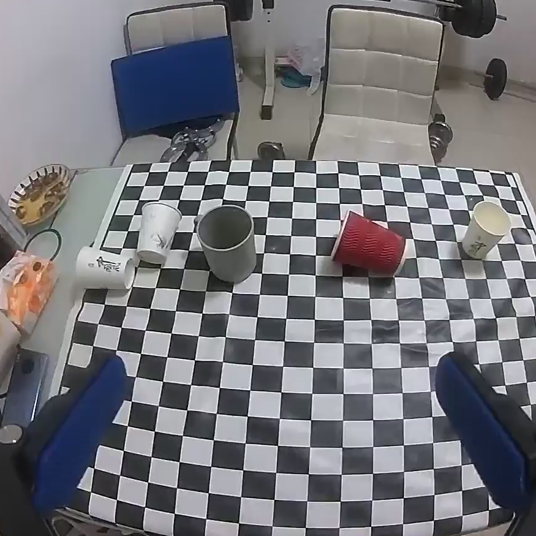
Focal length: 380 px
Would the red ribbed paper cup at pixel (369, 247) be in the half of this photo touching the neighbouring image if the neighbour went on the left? no
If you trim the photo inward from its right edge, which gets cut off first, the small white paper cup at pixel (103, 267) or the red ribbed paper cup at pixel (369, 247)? the red ribbed paper cup
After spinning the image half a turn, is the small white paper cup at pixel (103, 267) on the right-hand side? yes
